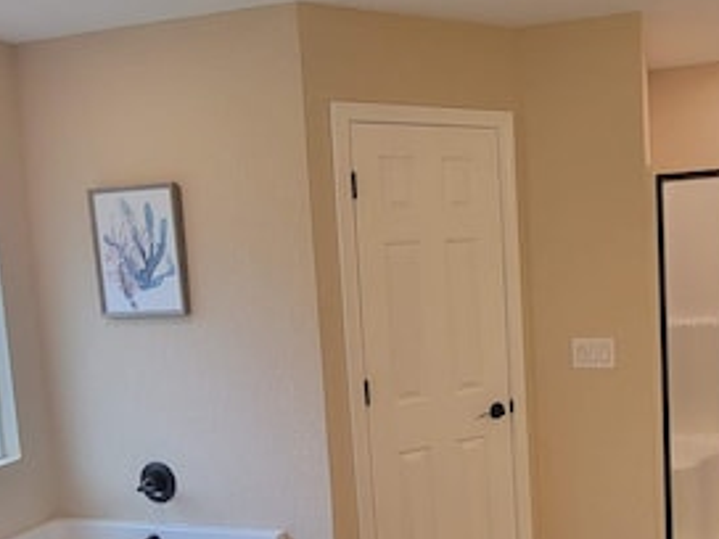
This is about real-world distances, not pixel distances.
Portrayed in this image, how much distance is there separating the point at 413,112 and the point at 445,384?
3.20ft

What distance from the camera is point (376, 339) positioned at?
106 inches

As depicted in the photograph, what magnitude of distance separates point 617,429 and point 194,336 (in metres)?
1.57

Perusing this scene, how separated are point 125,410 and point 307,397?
74 cm

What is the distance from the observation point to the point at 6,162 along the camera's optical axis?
2988mm

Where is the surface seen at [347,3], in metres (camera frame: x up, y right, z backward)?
(0.86, -0.02, -2.56)

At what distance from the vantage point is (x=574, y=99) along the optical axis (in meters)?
2.73

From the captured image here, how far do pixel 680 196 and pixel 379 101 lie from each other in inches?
46.0

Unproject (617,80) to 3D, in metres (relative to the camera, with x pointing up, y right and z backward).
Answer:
(0.68, 0.93, -2.66)

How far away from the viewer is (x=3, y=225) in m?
2.96

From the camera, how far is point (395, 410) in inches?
106

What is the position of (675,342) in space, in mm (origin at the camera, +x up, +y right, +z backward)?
(-279, 1218, -2782)

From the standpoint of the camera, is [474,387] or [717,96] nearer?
[474,387]

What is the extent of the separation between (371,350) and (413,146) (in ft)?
2.38

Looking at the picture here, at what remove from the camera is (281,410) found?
2.66m

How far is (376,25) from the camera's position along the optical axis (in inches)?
104

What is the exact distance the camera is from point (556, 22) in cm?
273

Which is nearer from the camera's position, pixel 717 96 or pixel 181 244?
pixel 181 244

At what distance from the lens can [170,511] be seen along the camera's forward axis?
113 inches

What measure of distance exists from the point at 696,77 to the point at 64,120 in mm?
2697
